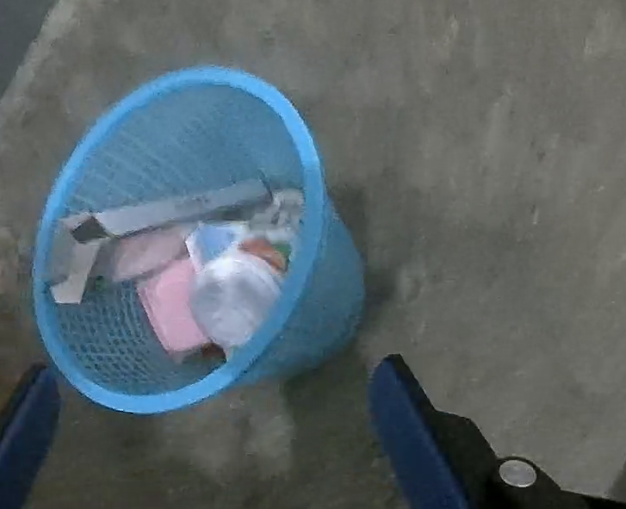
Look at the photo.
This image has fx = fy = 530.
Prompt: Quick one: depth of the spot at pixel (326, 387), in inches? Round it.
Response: 19

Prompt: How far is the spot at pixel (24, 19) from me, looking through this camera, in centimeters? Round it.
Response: 90

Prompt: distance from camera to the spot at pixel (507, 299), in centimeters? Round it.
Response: 45

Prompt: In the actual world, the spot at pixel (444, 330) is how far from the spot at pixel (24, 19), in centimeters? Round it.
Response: 100

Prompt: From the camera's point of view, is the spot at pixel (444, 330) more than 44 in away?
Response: No

